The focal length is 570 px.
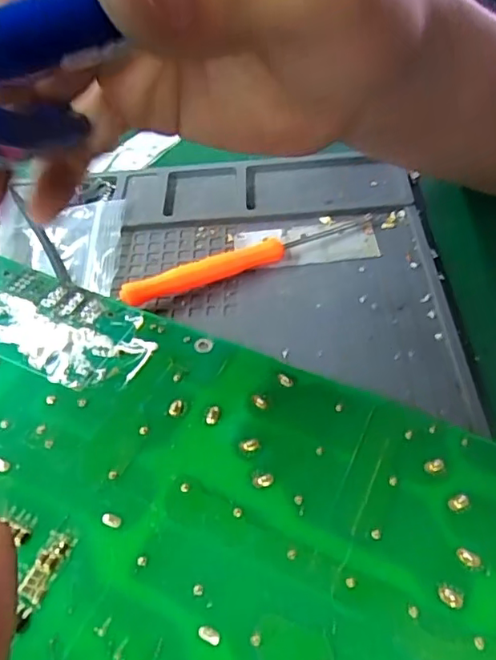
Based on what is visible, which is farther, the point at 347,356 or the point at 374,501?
the point at 347,356

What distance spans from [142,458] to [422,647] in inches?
3.43

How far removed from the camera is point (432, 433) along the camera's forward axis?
0.173 metres

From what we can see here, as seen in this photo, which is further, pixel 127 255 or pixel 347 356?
pixel 127 255

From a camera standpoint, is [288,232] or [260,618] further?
[288,232]

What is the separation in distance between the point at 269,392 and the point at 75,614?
0.267 ft

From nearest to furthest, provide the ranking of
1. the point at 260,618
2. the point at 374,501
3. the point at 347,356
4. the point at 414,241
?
the point at 260,618, the point at 374,501, the point at 347,356, the point at 414,241

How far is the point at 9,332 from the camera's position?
0.198 metres

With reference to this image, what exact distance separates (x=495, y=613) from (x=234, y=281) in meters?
0.171

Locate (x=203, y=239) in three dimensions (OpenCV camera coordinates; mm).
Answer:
(-23, -46, 290)

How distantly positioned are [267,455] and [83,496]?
53 millimetres

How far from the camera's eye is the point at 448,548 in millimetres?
151

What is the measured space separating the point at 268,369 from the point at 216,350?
19mm

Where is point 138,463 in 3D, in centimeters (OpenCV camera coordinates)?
(-3.2, 3.9, 16.6)

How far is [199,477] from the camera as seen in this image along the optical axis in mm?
163

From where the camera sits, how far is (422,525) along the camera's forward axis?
0.509 ft

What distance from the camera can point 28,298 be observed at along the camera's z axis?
0.685 ft

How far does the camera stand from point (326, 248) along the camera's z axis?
10.91 inches

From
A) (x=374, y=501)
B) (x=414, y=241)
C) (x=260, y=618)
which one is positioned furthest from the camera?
(x=414, y=241)

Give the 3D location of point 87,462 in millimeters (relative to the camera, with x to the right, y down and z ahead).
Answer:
(-46, 38, 165)

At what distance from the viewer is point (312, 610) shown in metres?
0.140

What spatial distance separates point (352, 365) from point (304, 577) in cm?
10.5

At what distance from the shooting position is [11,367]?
0.616ft
